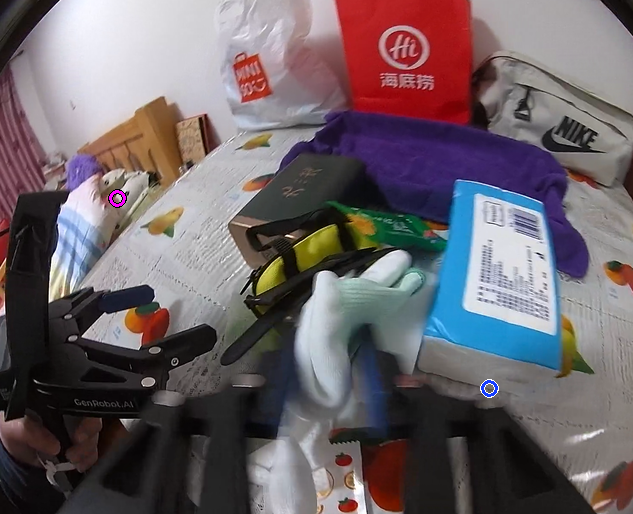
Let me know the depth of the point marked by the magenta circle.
94.4 cm.
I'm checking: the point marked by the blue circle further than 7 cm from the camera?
Yes.
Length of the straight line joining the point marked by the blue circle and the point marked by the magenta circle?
136.7 cm.
